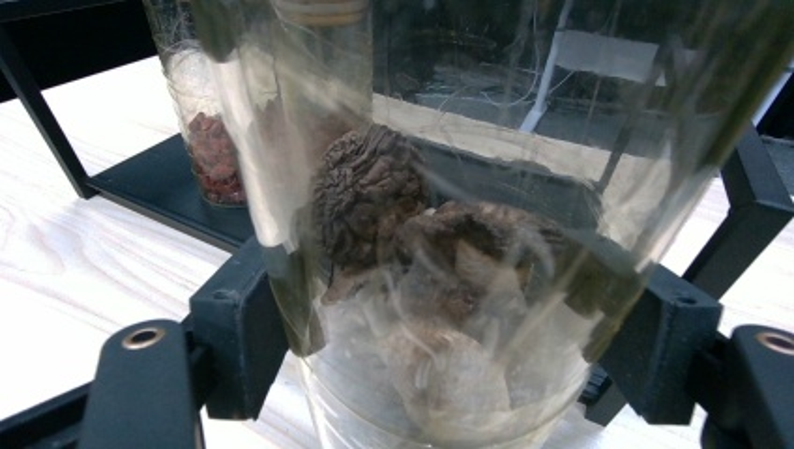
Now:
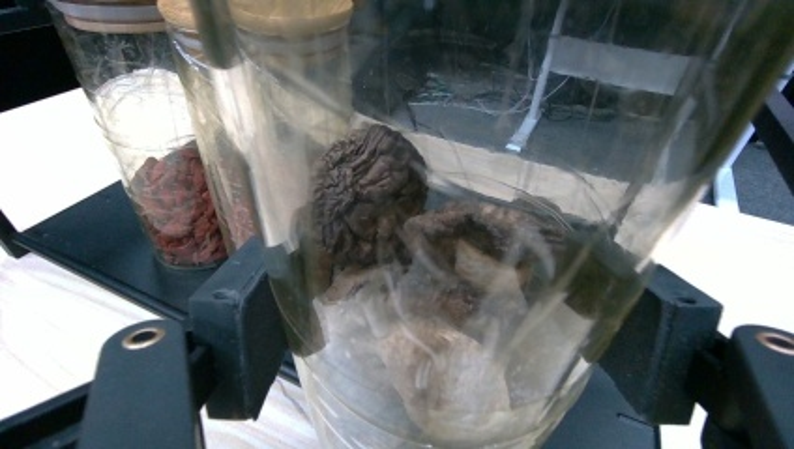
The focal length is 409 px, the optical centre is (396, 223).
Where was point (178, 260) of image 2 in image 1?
[222, 199]
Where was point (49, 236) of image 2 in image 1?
[113, 181]
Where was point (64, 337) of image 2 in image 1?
[134, 255]
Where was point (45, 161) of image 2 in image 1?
[99, 126]
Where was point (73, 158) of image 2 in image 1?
[123, 123]
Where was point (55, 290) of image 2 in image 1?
[122, 222]
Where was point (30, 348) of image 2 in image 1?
[110, 262]
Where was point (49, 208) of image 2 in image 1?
[108, 162]
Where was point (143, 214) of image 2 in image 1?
[196, 156]
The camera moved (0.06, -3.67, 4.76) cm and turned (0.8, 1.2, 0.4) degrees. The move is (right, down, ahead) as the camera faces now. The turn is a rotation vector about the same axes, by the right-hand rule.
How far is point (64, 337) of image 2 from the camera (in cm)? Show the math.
In image 1: (134, 255)
Lens distortion: small
With the camera's turn undone = (134, 255) rotated by (-0.8, -1.2, -0.4) degrees = (122, 263)
Shift in y = 263 − 337 = -74 px
Pixels from centre = 263 − 223 = 40 px
Depth = (focal length × move down − pixels from centre × move ahead) ÷ shift = (409 × (-3.67) − 40 × 4.76) ÷ (-74) = (-1501.03 − 190.4) ÷ (-74) = -1691.43 ÷ (-74) = 22.9 cm
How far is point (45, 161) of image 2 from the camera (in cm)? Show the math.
In image 1: (99, 126)
Lens distortion: small
With the camera's turn undone = (99, 126) rotated by (-0.8, -1.2, -0.4) degrees = (86, 133)
Shift in x = 86 − 45 = 41 px
Pixels from centre = 86 − 396 = -310 px
Depth = (focal length × move right − pixels from centre × move ahead) ÷ shift = (409 × 0.06 − (-310) × 4.76) ÷ 41 = (24.54 − (-1475.6)) ÷ 41 = 1500.14 ÷ 41 = 36.6 cm
